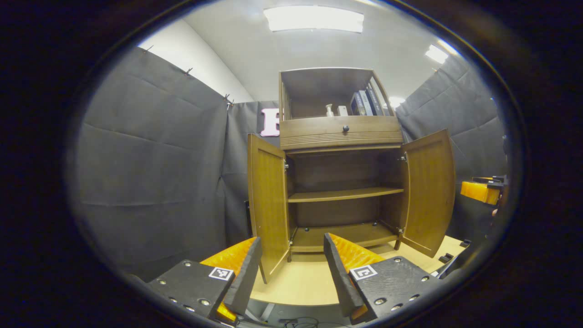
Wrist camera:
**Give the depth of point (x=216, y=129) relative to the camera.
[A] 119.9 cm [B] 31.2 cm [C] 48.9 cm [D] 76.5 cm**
[A]

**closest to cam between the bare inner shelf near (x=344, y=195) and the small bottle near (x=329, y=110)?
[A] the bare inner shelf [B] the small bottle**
[A]

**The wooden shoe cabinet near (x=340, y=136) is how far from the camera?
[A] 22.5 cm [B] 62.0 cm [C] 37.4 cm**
[B]

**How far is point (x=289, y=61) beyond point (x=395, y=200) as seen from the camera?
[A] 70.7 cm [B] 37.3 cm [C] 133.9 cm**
[C]

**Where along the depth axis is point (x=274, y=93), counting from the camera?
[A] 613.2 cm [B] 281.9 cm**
[B]

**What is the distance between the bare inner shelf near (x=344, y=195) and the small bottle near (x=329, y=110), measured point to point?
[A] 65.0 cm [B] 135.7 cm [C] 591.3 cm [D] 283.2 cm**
[A]

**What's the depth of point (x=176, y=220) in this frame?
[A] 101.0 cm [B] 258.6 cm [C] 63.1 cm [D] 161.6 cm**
[C]

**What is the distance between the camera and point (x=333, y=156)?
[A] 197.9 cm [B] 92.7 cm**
[B]

